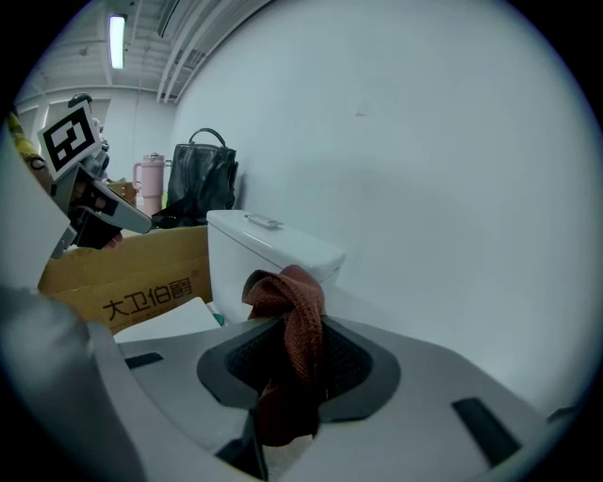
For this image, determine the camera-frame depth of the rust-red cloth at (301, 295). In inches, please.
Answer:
Approximately 3.9 inches.
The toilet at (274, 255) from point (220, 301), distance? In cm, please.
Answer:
Estimated: 33.8 centimetres.
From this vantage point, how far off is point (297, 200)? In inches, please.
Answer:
16.9 inches.
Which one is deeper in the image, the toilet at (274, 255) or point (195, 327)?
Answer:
It's point (195, 327).
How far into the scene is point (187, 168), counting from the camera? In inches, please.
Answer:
I'd estimate 14.4 inches.
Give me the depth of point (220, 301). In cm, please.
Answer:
40.0 centimetres, roughly.
